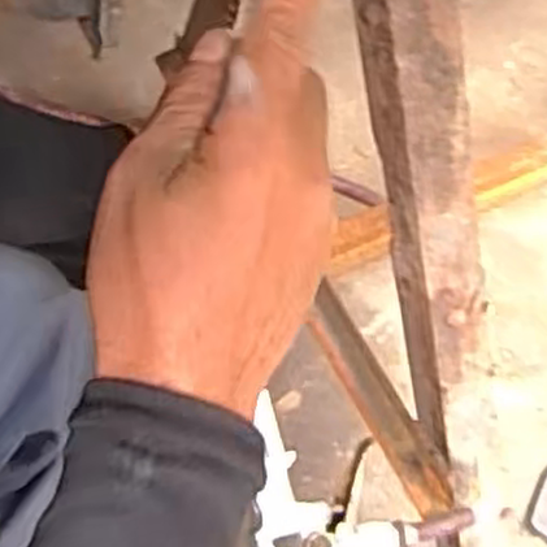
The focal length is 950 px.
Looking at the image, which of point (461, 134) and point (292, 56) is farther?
point (461, 134)

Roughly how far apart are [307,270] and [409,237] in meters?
0.221

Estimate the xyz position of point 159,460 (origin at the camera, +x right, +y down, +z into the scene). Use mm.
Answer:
(-32, 54, 280)

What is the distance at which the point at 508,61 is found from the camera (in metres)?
1.048

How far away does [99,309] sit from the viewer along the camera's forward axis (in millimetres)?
293

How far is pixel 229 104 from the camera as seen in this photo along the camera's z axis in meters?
0.281

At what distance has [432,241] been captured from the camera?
0.506m

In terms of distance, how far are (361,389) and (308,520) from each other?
0.124 meters

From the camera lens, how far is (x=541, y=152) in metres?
0.763

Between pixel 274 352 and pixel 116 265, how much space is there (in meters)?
0.061

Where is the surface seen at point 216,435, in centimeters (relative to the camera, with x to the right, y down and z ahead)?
(-1.7, 4.9, 29.2)

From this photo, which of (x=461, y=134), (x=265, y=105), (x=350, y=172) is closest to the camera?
(x=265, y=105)

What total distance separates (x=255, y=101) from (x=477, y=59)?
83.6cm

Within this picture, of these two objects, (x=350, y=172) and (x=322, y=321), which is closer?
(x=322, y=321)

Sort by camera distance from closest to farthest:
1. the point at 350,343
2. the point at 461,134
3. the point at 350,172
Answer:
the point at 461,134, the point at 350,343, the point at 350,172

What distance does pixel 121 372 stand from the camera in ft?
0.950

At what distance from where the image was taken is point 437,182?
48.6cm

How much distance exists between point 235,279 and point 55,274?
18.6cm

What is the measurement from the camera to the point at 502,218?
0.945m

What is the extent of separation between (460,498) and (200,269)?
0.395 m

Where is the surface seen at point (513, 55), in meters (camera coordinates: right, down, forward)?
(0.272, -0.247, 1.052)

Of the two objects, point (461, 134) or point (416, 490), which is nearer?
point (461, 134)

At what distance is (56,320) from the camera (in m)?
0.452
